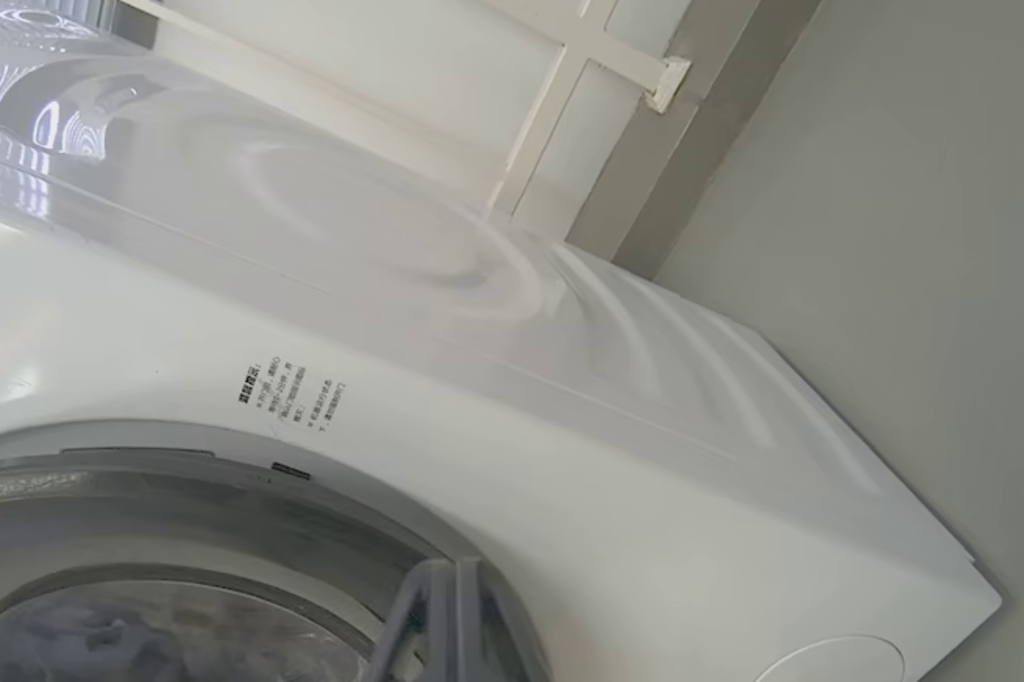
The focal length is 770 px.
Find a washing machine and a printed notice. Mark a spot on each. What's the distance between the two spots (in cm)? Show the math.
Washing machine: at (60, 369), depth ≈ 31.7 cm
Printed notice: at (288, 392), depth ≈ 33.2 cm
Difference across the image ≈ 9.2 cm
Depth difference = 33.2 − 31.7 = 1.5 cm
Straight-line distance = √(difference across the image² + depth difference²) = √(9.2² + 1.5²) = 9.3 cm
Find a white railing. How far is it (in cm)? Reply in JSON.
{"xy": [573, 25], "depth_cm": 88.2}
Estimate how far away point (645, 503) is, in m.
0.379
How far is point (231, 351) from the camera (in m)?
0.321
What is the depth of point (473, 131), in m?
0.972
